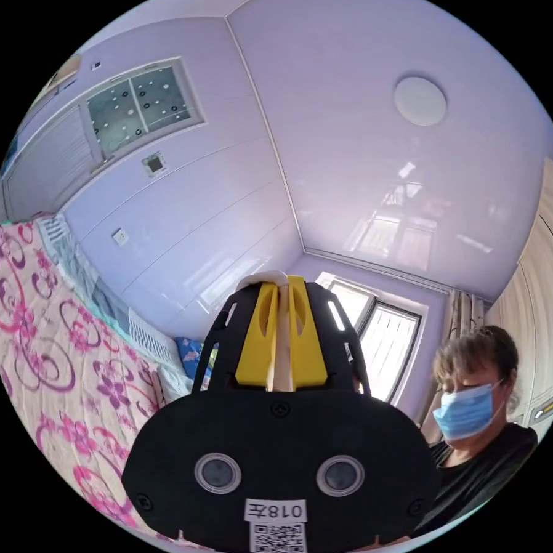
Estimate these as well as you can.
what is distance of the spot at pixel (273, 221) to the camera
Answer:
Approximately 2.550 meters.
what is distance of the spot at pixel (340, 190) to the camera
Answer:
Approximately 1.911 meters.
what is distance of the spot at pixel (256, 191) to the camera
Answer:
Approximately 2.166 meters.
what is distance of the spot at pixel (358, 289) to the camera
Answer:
Approximately 2.446 meters.
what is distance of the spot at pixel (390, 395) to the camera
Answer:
Approximately 1.458 meters.
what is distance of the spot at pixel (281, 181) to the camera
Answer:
Approximately 2.356 meters.
